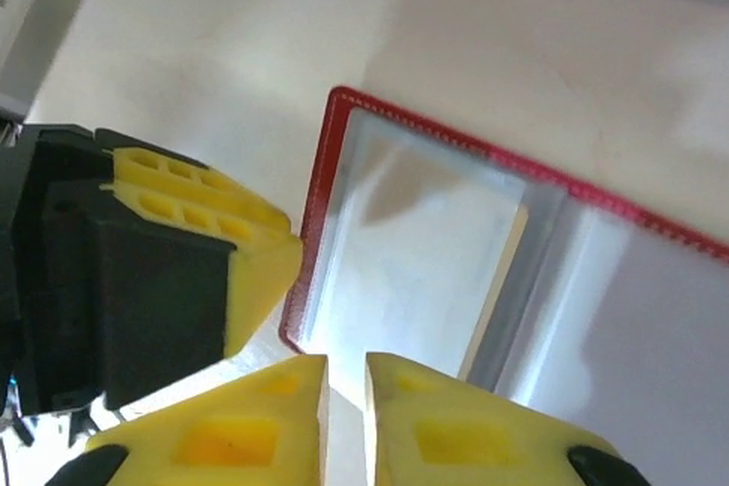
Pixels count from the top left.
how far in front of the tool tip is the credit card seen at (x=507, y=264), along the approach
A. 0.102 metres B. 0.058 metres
B
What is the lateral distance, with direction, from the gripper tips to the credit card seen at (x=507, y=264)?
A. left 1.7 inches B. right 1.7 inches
B
